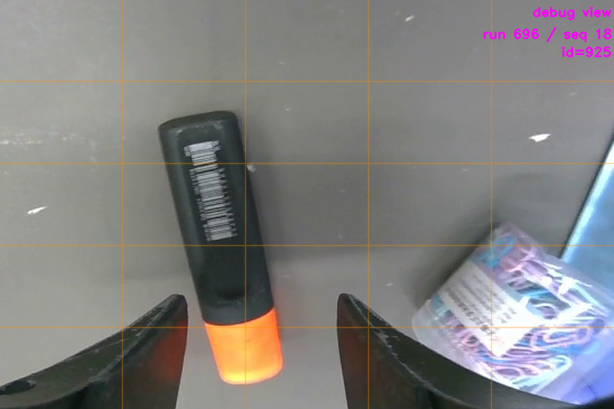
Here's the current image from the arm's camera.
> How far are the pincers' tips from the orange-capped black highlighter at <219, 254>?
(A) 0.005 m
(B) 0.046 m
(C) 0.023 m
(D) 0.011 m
C
